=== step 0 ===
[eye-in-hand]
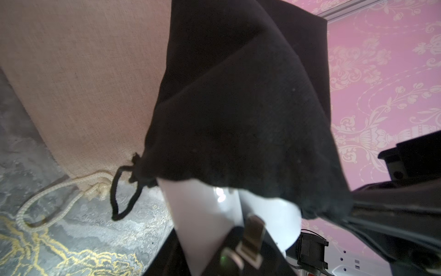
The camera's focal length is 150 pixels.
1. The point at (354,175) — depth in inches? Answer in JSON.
{"estimate_in": 24.9}
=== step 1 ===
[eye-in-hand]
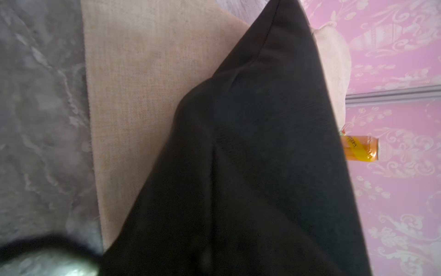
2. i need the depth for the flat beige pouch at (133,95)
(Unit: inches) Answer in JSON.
{"estimate_in": 4.3}
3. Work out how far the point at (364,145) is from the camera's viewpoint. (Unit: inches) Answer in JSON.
{"estimate_in": 15.8}
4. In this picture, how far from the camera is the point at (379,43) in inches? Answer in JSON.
{"estimate_in": 16.6}
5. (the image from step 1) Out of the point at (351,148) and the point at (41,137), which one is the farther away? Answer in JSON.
{"estimate": "point at (351,148)"}
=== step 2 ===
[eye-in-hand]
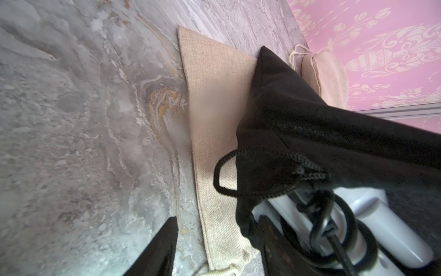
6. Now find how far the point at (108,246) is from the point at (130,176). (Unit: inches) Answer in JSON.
{"estimate_in": 1.7}
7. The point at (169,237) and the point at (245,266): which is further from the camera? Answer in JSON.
{"estimate": "point at (245,266)"}
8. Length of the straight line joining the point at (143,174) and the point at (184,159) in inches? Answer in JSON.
{"estimate_in": 1.4}
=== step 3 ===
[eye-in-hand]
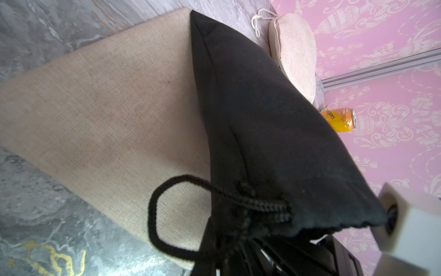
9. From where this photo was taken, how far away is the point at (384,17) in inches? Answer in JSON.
{"estimate_in": 17.2}
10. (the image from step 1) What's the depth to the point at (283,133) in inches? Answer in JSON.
{"estimate_in": 4.3}
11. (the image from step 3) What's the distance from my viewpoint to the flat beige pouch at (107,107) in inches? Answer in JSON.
{"estimate_in": 5.4}
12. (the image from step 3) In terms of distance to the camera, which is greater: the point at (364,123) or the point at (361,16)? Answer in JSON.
{"estimate": "point at (364,123)"}
